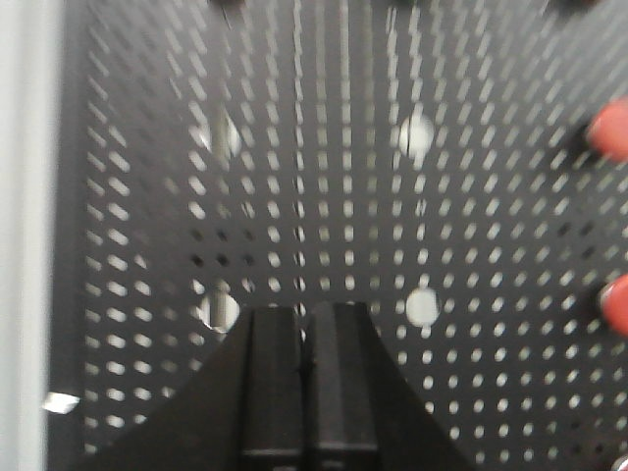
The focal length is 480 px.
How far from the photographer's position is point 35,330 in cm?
31.4

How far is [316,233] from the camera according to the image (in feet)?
1.009

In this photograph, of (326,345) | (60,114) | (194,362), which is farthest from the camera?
(60,114)

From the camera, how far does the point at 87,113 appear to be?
0.317m

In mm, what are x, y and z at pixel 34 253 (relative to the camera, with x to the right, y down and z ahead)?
(-175, 25, 318)

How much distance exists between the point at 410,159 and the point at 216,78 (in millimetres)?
137

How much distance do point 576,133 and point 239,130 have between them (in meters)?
0.220

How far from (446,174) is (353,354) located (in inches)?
9.56

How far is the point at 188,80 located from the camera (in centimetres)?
31.7

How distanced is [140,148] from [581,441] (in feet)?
1.102

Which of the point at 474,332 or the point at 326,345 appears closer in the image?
the point at 326,345

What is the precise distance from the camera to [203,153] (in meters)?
0.311

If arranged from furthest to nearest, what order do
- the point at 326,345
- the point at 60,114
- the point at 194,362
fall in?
the point at 60,114 > the point at 194,362 > the point at 326,345

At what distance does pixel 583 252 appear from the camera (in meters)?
0.307

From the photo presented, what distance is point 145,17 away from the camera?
1.055 ft

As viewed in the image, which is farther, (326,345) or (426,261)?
(426,261)

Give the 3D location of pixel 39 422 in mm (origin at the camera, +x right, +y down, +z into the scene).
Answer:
(-165, 130, 306)

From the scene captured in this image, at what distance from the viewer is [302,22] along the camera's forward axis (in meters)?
0.321

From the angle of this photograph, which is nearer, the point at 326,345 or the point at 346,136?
the point at 326,345

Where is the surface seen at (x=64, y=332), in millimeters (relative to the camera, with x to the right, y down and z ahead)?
(-148, 72, 302)

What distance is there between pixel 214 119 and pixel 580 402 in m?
0.294

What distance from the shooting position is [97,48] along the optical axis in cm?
32.1

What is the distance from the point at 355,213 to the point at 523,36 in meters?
0.166
